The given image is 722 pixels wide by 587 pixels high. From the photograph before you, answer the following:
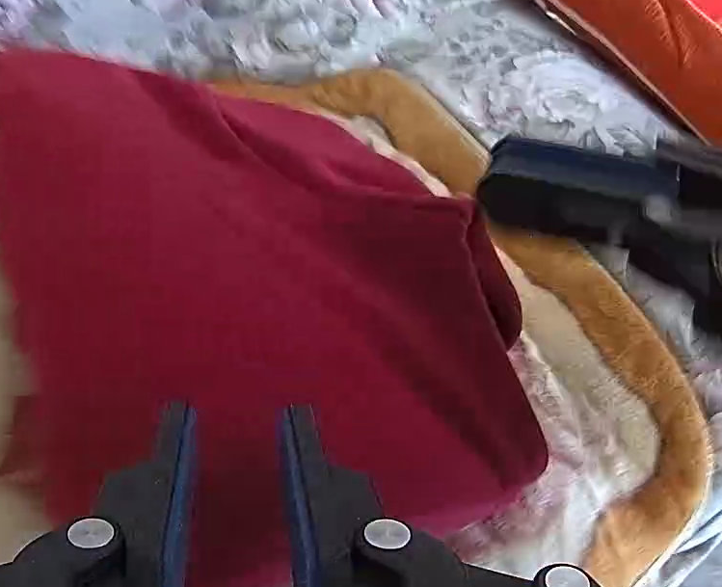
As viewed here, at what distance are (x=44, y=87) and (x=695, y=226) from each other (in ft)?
0.847

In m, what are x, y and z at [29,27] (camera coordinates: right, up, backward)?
(-0.236, 0.200, -0.357)

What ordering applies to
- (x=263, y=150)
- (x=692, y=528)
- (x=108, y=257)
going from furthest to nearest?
(x=692, y=528), (x=263, y=150), (x=108, y=257)

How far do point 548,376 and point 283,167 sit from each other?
0.211 m

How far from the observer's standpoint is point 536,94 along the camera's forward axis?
515 millimetres

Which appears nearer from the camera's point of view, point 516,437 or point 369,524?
point 369,524

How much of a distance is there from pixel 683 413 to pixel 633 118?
0.289 metres

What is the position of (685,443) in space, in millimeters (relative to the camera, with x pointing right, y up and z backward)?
(215, -95, -337)

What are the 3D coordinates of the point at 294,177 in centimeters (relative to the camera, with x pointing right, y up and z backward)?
(-2.6, 4.7, -23.7)

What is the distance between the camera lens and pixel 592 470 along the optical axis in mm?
317

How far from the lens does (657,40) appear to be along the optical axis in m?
0.476

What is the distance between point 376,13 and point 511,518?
18.37 inches

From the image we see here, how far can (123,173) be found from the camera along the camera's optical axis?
0.696 ft

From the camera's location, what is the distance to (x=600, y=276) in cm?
41.0

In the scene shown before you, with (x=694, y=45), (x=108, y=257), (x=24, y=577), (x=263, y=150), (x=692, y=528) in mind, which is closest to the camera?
(x=24, y=577)

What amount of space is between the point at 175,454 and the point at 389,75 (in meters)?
0.497

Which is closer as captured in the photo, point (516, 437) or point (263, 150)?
point (516, 437)

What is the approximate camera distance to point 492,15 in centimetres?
58.6

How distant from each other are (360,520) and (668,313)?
381 mm

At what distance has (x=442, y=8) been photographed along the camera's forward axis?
0.582 metres

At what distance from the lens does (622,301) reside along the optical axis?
0.395 m

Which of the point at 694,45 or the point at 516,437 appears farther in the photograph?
the point at 694,45

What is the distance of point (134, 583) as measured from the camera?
6.8 centimetres
